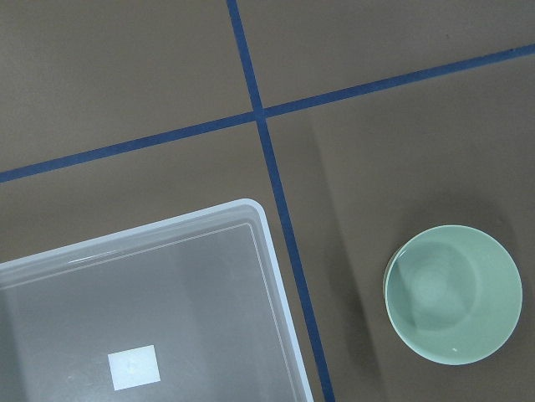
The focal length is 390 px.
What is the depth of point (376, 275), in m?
0.378
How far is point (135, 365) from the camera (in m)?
0.368
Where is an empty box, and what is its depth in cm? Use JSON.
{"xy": [167, 284], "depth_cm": 37.3}
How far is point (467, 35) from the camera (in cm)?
39.0
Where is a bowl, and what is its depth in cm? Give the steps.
Pixel: (453, 292)
Opposite edges: (422, 232), (485, 357)
Span in the image = √((485 − 422)² + (357 − 232)²) = 140 px
True span ≈ 12.3 cm
Distance = focal length × true span / span in the image = 390 × 12.3 / 140 = 34.3 cm
